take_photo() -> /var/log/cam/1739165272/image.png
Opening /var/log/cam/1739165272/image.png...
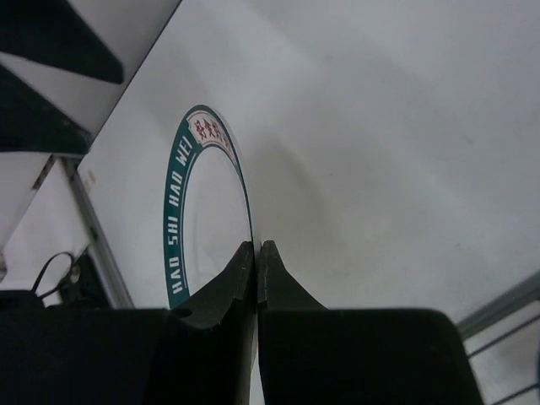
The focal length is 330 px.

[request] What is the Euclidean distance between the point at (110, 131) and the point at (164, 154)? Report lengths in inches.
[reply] About 5.6 inches, straight-line.
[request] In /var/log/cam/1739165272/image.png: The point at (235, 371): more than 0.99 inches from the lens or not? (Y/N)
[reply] Y
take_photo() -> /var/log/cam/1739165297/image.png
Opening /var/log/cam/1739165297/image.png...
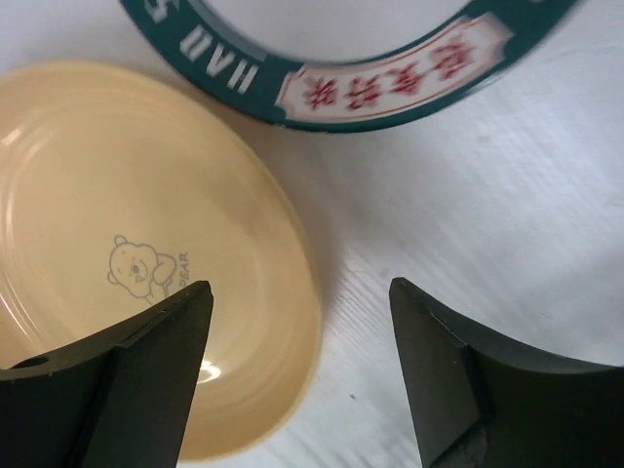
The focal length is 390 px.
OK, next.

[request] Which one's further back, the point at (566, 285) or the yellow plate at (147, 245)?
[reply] That would be the yellow plate at (147, 245).
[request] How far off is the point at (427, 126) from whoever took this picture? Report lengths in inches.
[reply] Depth: 5.8 inches.
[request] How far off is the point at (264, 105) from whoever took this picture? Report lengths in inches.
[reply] 5.6 inches from the camera.
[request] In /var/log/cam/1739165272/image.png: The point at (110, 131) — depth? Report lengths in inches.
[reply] 20.4 inches from the camera.
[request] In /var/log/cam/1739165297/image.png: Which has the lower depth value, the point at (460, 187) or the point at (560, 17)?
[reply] The point at (560, 17), by the look of it.
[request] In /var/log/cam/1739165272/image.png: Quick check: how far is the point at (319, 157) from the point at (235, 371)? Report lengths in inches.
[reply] My estimate is 10.7 inches.
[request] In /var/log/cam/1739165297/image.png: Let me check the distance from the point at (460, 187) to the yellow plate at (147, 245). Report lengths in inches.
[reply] Looks like 5.8 inches.
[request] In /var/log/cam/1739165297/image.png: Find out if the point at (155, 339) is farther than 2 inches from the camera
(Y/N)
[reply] Y
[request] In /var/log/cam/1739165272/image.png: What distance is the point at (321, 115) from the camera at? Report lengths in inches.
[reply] 12.5 inches from the camera.
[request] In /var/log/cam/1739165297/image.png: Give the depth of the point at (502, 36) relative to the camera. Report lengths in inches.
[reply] It's 4.8 inches away.
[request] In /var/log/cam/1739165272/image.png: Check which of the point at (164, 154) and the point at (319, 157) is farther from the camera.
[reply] The point at (164, 154) is the more distant one.
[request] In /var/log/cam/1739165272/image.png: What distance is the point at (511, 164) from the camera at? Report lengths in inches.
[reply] That's 9.4 inches.
